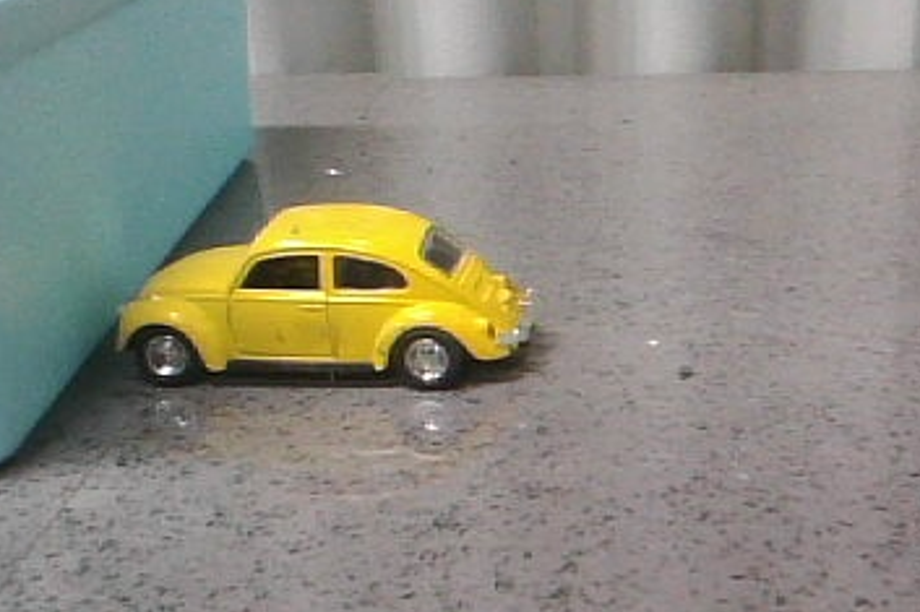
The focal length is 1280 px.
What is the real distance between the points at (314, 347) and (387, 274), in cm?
2.7
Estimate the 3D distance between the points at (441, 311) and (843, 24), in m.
0.48
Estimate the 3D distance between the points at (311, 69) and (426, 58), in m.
0.07
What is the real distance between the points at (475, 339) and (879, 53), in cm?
46.4
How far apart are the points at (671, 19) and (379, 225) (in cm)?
42.3
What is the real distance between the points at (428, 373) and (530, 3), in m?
0.48
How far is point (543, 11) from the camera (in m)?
0.77
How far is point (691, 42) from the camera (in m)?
0.72
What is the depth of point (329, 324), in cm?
32.7
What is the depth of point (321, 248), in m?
0.32
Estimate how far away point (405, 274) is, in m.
0.33
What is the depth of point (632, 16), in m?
0.73
